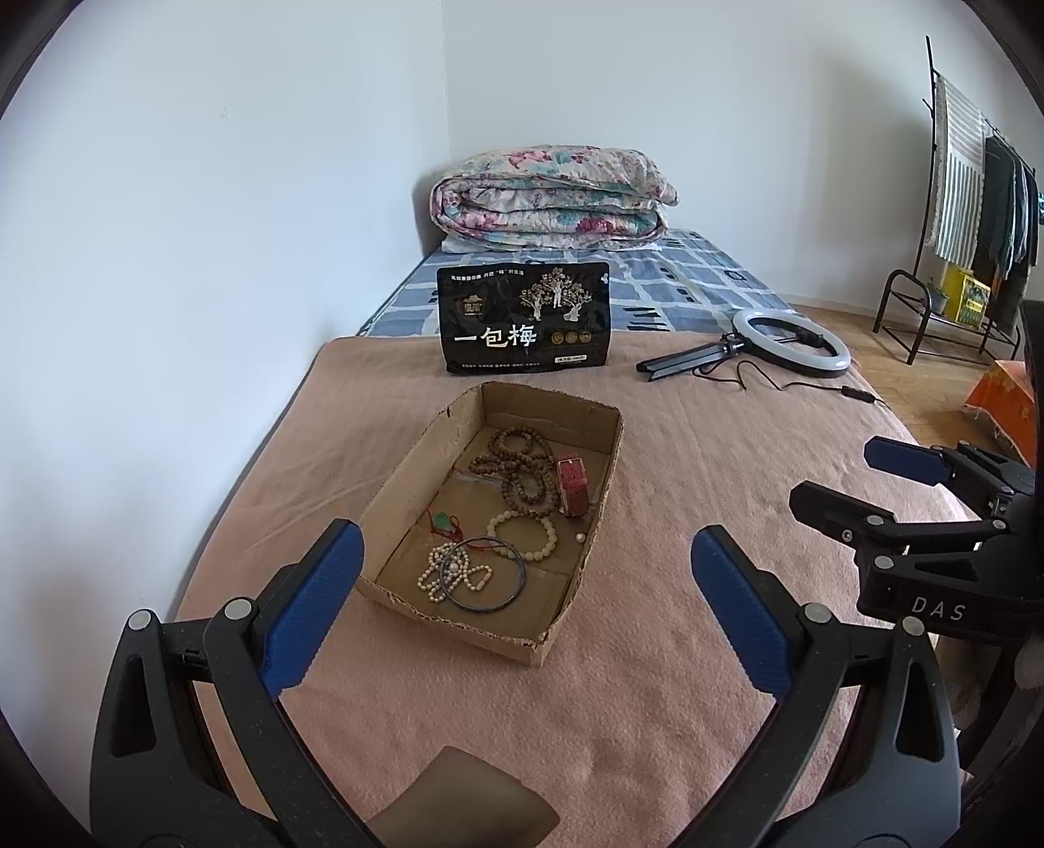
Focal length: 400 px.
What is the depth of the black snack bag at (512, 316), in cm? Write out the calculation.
Physical span ≈ 23.3 cm
Edges: (439, 319), (609, 314)
Span in the image = √((609 - 439)² + (319 - 314)²) = 170 px
Distance from the camera = focal length · physical span / span in the image = 400 · 23.3 / 170 = 54.8 cm
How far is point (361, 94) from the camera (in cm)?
62.0
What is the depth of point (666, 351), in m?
0.603
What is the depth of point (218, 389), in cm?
38.5
